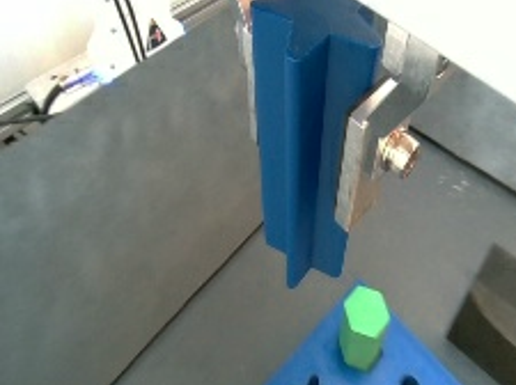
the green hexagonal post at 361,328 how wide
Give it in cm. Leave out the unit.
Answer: 3.6
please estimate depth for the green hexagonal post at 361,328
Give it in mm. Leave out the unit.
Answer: 312
